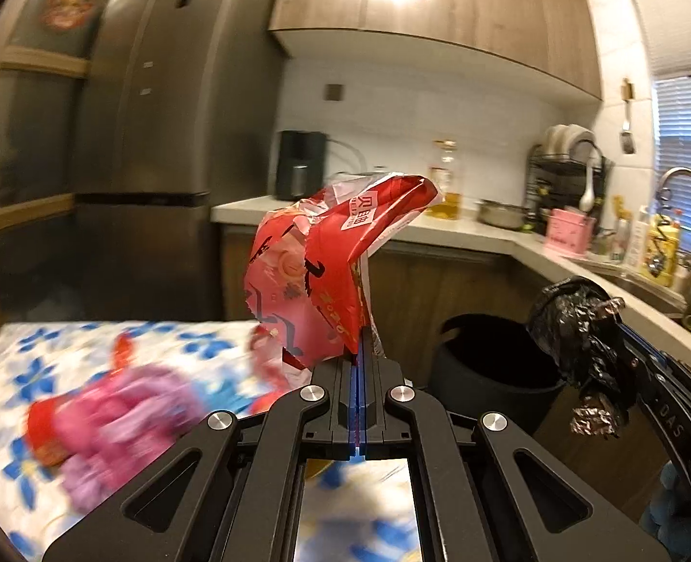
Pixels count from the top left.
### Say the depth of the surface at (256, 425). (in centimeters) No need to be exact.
approx. 8 centimeters

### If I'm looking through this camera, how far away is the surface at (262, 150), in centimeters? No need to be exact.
approx. 119 centimeters

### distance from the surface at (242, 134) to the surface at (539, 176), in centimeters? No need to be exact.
approx. 142 centimeters

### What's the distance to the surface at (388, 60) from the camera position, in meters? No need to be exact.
approx. 1.10 meters

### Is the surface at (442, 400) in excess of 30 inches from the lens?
no

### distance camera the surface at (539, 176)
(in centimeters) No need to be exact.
approx. 122 centimeters

